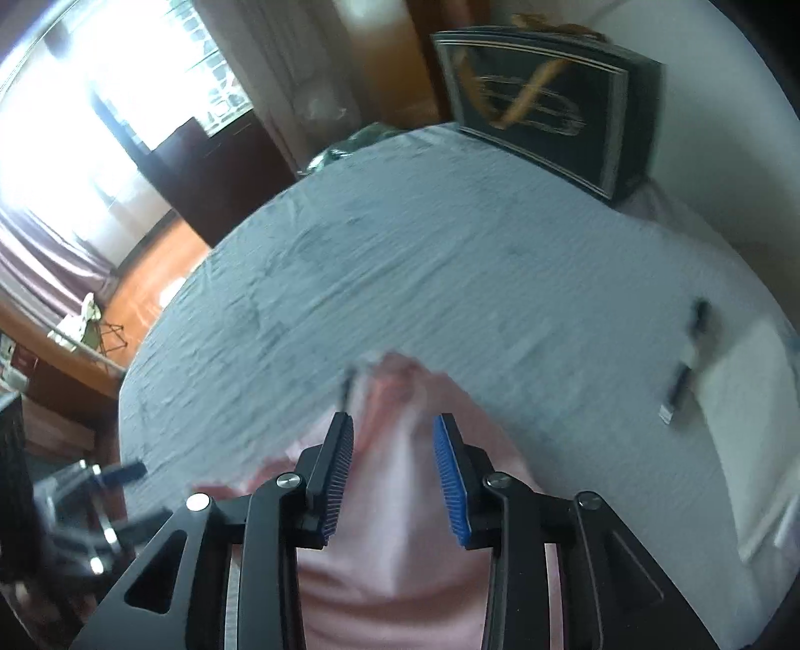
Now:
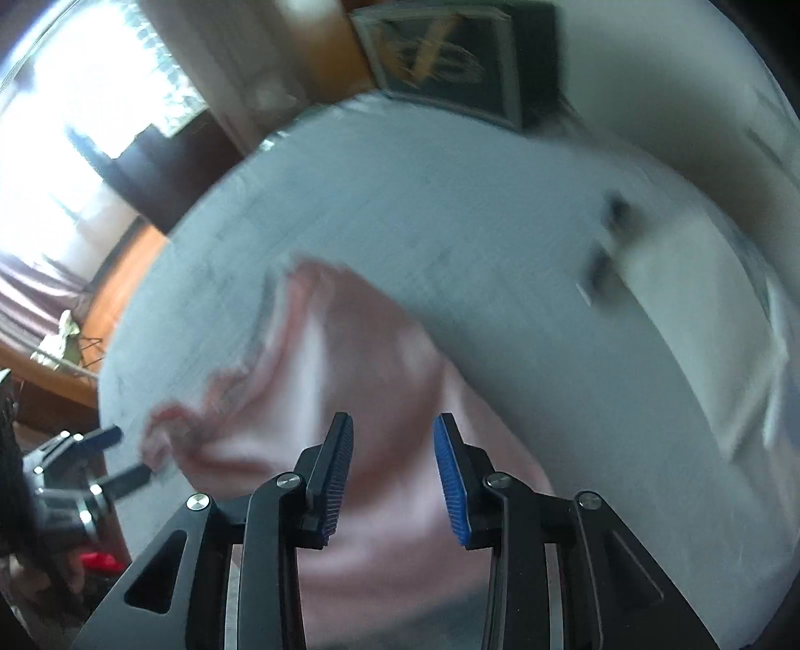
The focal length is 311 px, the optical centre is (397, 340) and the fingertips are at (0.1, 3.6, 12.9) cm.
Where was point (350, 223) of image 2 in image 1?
[428, 289]
